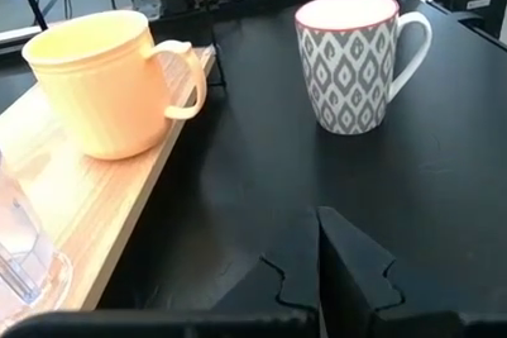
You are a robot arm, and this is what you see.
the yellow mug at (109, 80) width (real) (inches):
3.9
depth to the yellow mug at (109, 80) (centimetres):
26.9
